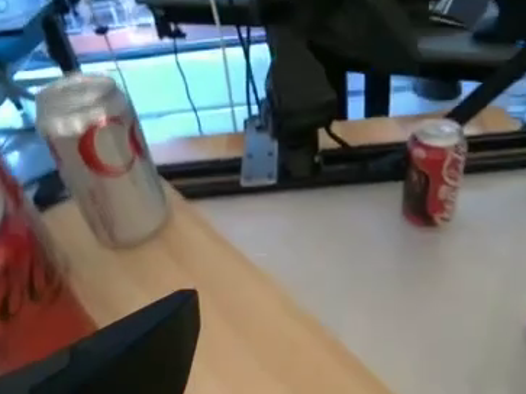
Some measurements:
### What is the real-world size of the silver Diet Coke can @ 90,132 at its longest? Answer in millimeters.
Somewhere around 128 mm.

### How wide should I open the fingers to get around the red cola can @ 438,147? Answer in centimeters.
About 6 cm, judging by the image.

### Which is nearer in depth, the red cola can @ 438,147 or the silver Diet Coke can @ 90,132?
The silver Diet Coke can is the nearer one.

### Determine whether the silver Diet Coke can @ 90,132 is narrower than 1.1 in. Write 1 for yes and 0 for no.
0

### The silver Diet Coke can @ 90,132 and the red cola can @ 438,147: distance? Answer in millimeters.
Around 341 mm, point to point.

